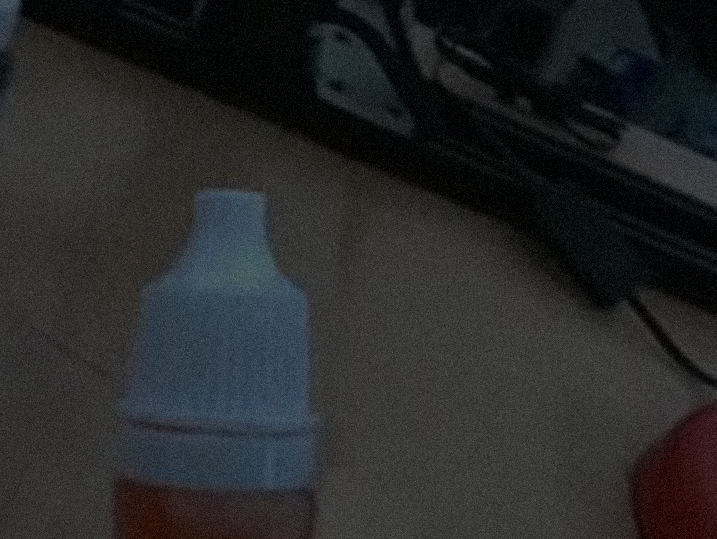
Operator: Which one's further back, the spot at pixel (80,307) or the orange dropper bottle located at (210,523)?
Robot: the spot at pixel (80,307)
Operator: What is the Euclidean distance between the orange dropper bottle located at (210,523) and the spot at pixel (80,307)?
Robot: about 0.28 meters
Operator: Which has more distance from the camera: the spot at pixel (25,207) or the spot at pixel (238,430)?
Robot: the spot at pixel (25,207)
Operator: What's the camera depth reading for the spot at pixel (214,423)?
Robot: about 0.09 meters
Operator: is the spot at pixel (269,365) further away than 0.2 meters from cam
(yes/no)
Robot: no
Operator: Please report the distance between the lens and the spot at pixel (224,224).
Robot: about 0.10 meters
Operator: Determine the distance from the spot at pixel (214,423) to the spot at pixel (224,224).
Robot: about 0.02 meters
